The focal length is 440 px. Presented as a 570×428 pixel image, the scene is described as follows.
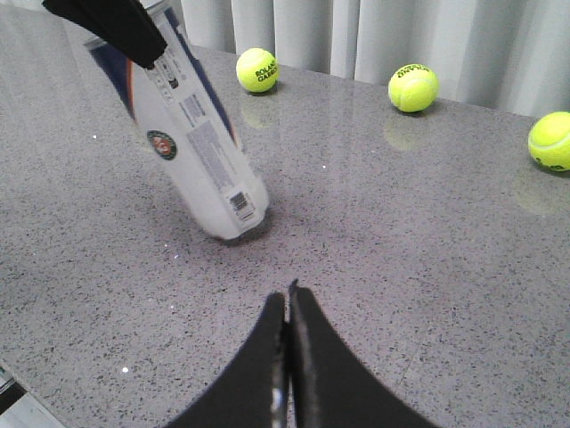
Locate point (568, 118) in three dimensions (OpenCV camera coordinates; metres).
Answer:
(0.318, -0.095, 0.491)

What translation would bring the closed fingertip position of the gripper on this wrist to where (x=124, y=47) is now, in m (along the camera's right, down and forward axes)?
(-0.111, -0.138, 0.185)

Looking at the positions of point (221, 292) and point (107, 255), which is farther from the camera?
point (107, 255)

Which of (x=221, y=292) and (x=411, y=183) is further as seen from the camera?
(x=411, y=183)

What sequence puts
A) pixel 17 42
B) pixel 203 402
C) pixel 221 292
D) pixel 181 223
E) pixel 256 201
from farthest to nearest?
pixel 17 42 → pixel 181 223 → pixel 256 201 → pixel 221 292 → pixel 203 402

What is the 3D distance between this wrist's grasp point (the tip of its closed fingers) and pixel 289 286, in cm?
26.9

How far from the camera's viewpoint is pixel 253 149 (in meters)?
0.583

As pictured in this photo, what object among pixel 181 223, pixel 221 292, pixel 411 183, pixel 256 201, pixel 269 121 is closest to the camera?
pixel 221 292

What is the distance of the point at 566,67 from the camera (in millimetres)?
577

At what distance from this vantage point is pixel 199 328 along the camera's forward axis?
360 millimetres

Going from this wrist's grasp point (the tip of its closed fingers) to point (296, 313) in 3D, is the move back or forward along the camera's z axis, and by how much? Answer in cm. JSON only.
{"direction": "back", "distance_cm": 1.7}

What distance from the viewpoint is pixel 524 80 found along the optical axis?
62.5 centimetres

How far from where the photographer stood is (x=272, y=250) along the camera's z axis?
430mm

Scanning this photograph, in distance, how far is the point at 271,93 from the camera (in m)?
0.720

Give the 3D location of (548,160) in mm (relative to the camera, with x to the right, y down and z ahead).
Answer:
(301, -49, 500)

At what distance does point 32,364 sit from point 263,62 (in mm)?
507

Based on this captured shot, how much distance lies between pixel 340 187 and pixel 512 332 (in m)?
0.229

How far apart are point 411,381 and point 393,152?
1.029 ft

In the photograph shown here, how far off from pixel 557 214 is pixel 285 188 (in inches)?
11.29

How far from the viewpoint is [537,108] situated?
0.621 m

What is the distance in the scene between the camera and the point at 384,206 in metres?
0.477

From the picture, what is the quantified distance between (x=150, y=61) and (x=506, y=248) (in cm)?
35.5

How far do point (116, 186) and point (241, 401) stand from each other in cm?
49.8

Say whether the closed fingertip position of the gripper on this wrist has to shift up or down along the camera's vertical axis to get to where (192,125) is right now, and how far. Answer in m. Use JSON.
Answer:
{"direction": "up", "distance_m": 0.095}

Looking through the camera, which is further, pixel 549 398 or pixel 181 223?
pixel 181 223

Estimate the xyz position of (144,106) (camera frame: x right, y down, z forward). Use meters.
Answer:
(-0.107, -0.075, 0.342)

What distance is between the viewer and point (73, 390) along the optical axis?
0.323 m
